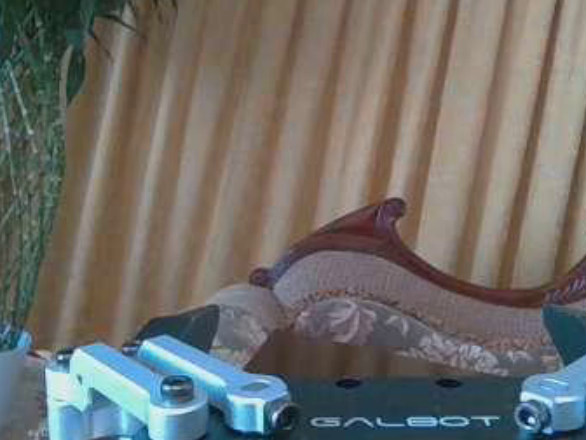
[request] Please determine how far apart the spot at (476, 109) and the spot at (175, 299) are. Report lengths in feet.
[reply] 4.1 feet
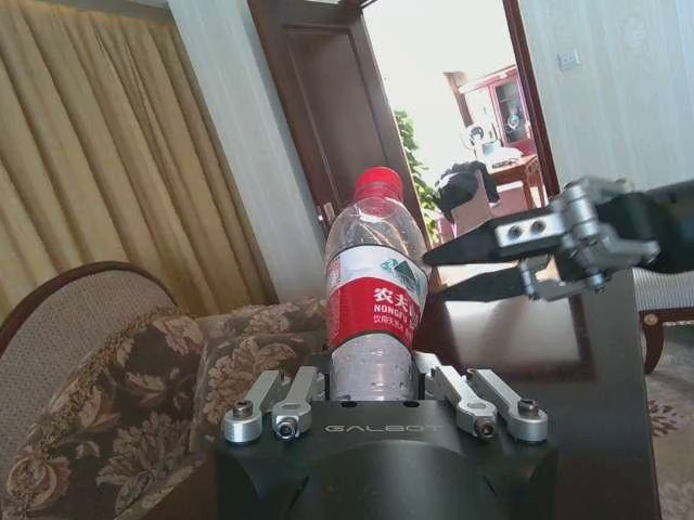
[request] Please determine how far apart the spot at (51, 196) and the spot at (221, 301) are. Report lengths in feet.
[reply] 3.5 feet
